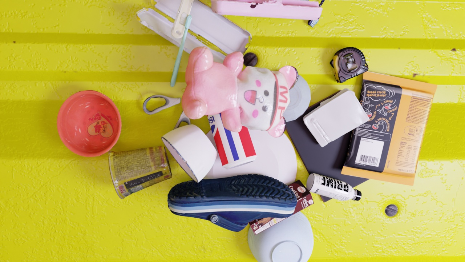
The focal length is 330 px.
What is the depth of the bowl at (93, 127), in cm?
66.7
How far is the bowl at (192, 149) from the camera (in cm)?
65.7
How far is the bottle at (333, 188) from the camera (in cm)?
71.6
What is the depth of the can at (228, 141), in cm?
66.0
